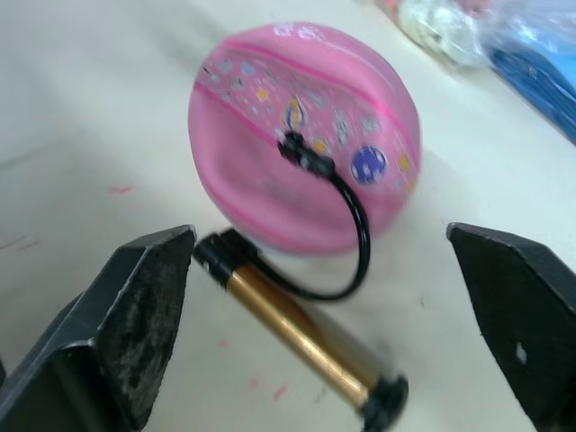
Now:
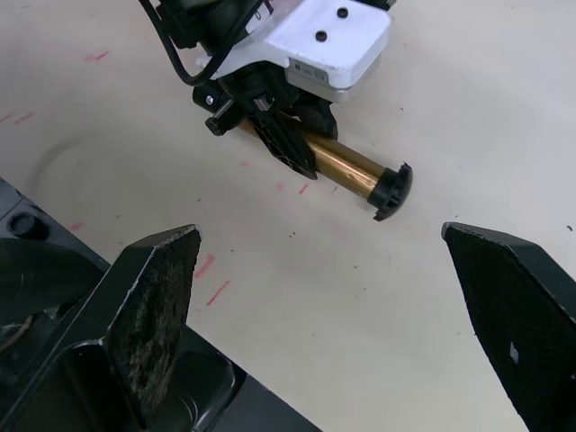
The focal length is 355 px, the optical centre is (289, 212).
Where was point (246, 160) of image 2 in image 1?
[228, 340]
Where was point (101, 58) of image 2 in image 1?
[123, 192]
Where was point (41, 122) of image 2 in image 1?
[45, 250]
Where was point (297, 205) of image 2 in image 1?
[269, 413]
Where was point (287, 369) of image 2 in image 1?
out of view
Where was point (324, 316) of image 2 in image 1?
out of view
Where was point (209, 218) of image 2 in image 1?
[166, 406]
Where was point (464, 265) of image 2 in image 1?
on the gripper
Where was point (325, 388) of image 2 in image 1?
out of view
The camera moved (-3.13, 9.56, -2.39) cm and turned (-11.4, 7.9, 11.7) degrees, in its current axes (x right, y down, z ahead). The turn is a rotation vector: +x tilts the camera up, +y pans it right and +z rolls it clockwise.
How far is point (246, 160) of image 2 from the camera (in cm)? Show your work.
Match in image 1: (228, 340)
Lens distortion: small
Corrected for the turn = (228, 340) rotated by (11.4, -7.9, -11.7) degrees = (201, 282)
Shift in y = 282 - 160 = 122 px
Pixels from centre = 282 - 212 = 70 px
Depth = (focal length × move down - pixels from centre × move ahead) / shift = (355 × 9.56 - 70 × (-2.39)) / 122 = (3393.8 - (-167.3)) / 122 = 3561.1 / 122 = 29.2 cm
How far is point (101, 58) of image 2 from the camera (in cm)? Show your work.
Match in image 1: (123, 192)
Lens distortion: small
Corrected for the turn = (123, 192) rotated by (11.4, -7.9, -11.7) degrees = (46, 159)
Shift in y = 159 - 58 = 101 px
Pixels from centre = 159 - 212 = -53 px
Depth = (focal length × move down - pixels from centre × move ahead) / shift = (355 × 9.56 - (-53) × (-2.39)) / 101 = (3393.8 - 126.67) / 101 = 3267.13 / 101 = 32.3 cm
